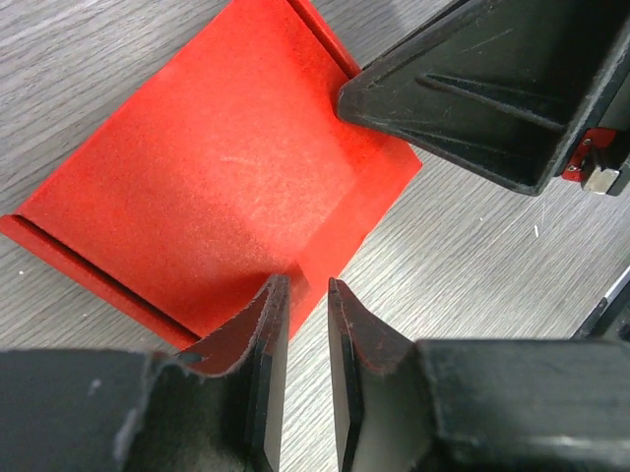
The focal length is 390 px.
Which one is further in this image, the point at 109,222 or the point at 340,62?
the point at 340,62

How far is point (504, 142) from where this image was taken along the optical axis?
13.3 cm

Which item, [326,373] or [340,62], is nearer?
[340,62]

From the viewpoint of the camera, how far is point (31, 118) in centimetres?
13.3

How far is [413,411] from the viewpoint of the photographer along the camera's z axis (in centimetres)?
4.1

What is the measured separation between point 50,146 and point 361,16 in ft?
0.48

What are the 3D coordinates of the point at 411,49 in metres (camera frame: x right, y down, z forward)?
(0.031, -0.061, 0.125)

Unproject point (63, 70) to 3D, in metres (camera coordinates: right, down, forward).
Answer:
(-0.089, -0.059, 0.135)

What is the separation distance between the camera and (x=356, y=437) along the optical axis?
6.7 centimetres

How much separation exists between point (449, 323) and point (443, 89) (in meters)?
0.15

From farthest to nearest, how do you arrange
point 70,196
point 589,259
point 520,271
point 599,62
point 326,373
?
point 589,259, point 520,271, point 326,373, point 70,196, point 599,62

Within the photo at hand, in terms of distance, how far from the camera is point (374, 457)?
0.07 meters

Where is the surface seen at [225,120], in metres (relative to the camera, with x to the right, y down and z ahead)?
(-0.032, -0.042, 0.139)

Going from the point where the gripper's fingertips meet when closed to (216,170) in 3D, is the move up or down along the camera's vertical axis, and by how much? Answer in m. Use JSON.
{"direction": "up", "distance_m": 0.043}

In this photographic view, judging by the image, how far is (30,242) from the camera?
11.7 centimetres

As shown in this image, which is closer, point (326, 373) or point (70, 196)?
point (70, 196)

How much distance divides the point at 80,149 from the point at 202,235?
0.05 meters

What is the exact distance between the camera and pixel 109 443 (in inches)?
1.15

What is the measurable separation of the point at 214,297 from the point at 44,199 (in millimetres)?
62

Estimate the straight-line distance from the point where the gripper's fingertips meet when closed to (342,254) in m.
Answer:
0.03

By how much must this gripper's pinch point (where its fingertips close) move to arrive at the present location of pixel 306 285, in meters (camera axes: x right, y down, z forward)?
(-0.001, 0.001, 0.011)

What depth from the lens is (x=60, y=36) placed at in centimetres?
13.4

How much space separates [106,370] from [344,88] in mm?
136

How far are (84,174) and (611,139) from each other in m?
0.16

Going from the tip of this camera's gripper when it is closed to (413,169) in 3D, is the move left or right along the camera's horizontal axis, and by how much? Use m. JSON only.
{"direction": "right", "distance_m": 0.049}

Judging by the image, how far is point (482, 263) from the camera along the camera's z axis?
23.8 cm

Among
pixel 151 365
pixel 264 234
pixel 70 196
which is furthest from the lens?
pixel 264 234
